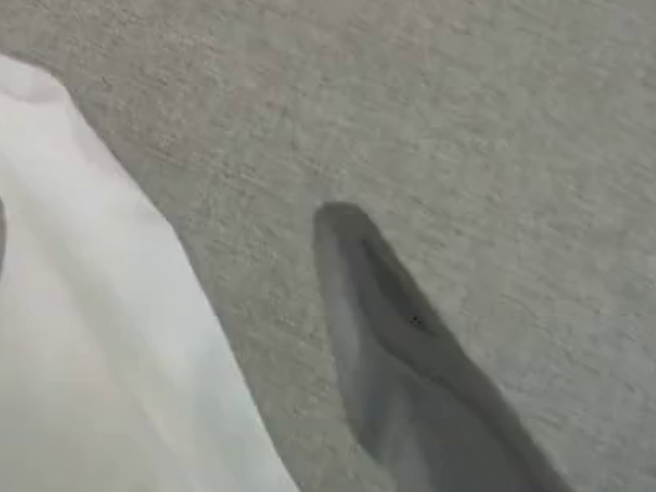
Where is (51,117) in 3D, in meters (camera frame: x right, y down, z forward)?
(-0.049, -0.023, 0.137)

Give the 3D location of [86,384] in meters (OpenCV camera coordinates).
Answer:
(-0.040, 0.024, 0.132)

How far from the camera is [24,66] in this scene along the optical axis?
13.7 cm

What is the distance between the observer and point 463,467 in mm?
79

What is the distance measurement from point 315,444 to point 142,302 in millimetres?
41

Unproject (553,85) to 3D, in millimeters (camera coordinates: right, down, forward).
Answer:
(45, -33, 174)

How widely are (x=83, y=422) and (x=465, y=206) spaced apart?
84mm

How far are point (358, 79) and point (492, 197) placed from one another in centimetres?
3.5

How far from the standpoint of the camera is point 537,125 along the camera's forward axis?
17.2 centimetres

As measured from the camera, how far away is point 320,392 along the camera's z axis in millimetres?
154

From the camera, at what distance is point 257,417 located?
14.8 cm

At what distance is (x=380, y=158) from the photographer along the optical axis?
16.0 cm

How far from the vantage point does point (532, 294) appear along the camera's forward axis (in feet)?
0.554

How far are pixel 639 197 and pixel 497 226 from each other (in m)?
0.032

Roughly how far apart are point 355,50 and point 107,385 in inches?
3.17

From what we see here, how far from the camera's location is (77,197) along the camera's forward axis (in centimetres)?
13.8

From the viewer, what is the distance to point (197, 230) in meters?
0.147
